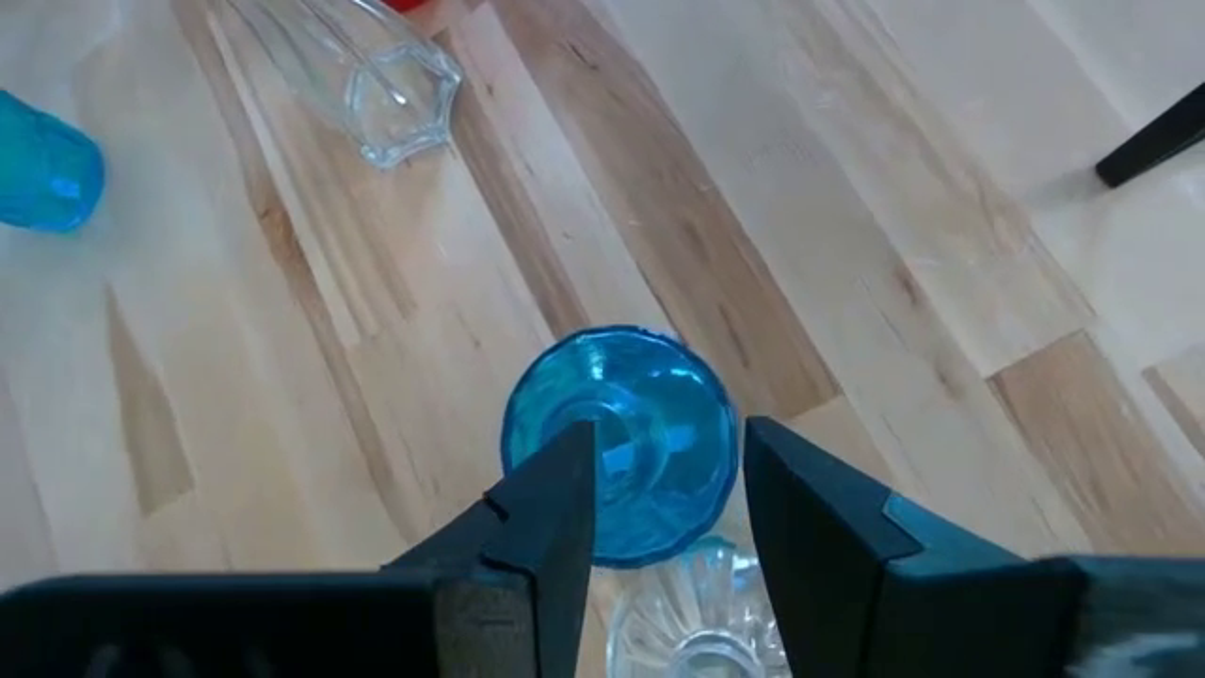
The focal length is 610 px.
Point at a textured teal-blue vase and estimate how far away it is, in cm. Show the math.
Pixel: (51, 166)
Opposite edges: (51, 117), (51, 230)
Apparent size = 230 − 117 = 113 px
True size ≈ 5.5 cm
Depth = focal length × true size / apparent size = 610 × 5.5 / 113 = 29.7 cm
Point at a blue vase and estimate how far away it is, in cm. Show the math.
Pixel: (616, 377)
Opposite edges: (543, 355), (711, 526)
Apparent size = √((711 − 543)² + (526 − 355)²) = 240 px
True size ≈ 6.3 cm
Depth = focal length × true size / apparent size = 610 × 6.3 / 240 = 16.0 cm
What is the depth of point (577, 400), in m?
0.156
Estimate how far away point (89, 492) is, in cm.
29.1
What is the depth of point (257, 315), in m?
0.285
